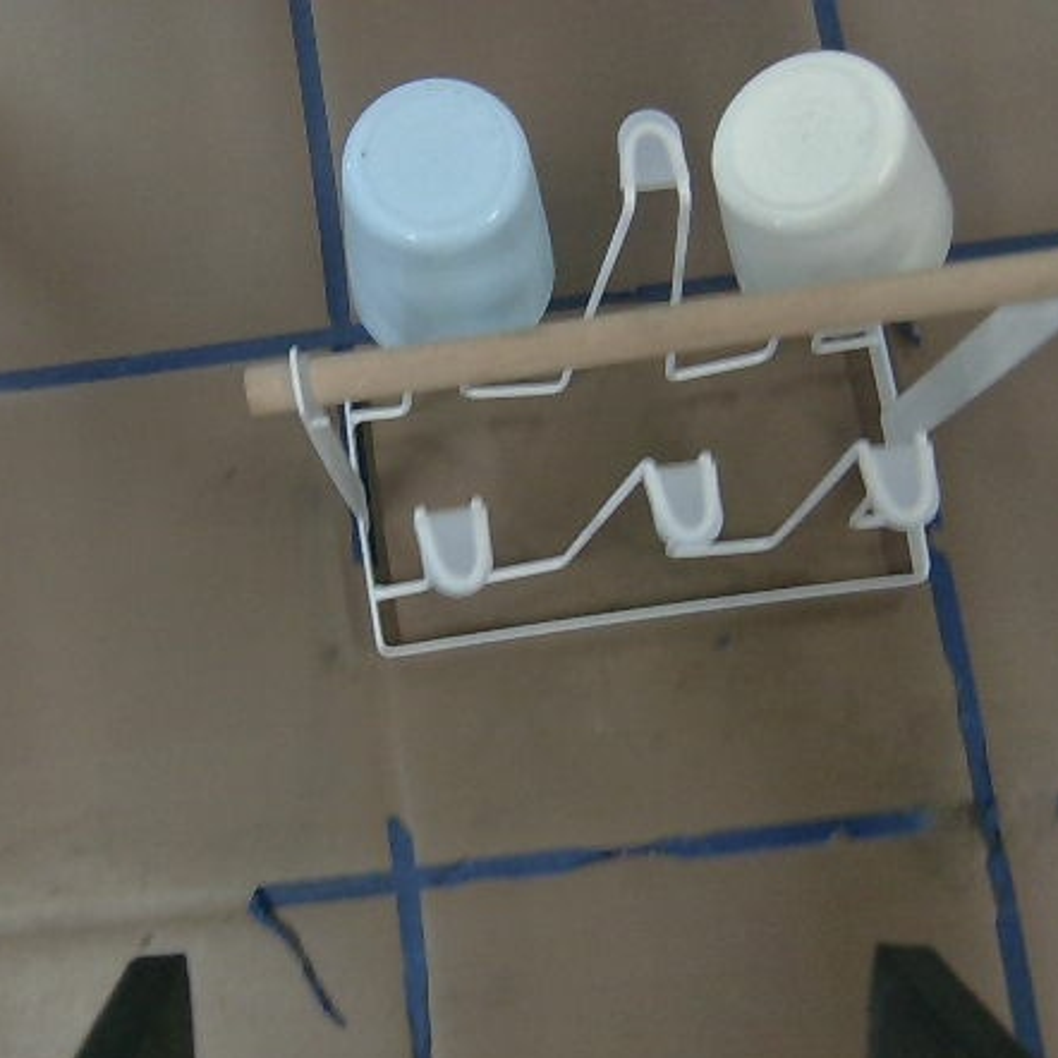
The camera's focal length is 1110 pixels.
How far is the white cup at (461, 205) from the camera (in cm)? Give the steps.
True size ≈ 5.8 cm
Edge pixels: (346, 221), (538, 195)
Size in the image = √((538 - 346)² + (221 - 195)²) = 194 px
Depth = focal length · true size / size in the image = 1110 · 5.8 / 194 = 33.2 cm
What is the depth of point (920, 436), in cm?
31.7
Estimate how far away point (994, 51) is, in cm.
49.5
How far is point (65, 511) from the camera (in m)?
0.488
